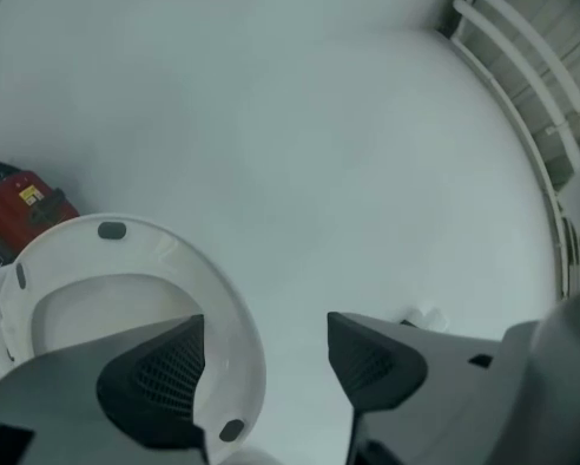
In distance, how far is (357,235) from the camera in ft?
1.090

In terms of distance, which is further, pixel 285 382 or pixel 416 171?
pixel 416 171

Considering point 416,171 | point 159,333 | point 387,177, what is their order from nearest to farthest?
point 159,333, point 387,177, point 416,171

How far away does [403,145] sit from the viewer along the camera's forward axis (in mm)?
384

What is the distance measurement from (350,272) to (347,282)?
2.1cm

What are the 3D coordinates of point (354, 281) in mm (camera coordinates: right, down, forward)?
(126, 95, 338)

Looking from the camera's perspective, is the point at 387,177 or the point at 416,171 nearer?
the point at 387,177

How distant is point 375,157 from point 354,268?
0.230 metres

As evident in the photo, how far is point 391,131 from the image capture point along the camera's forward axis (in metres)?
0.365

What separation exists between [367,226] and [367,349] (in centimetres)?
31.3

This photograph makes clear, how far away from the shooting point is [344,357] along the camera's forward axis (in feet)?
0.241

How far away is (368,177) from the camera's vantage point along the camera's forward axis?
336mm

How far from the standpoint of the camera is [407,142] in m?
0.390

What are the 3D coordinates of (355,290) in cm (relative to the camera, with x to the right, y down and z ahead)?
(13.1, 11.6, 34.2)

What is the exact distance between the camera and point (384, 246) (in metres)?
0.367

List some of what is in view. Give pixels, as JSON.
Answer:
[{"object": "white toilet seat", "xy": [119, 255]}]

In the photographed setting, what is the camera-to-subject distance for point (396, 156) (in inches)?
14.63

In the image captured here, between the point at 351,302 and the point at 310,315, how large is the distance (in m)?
0.095
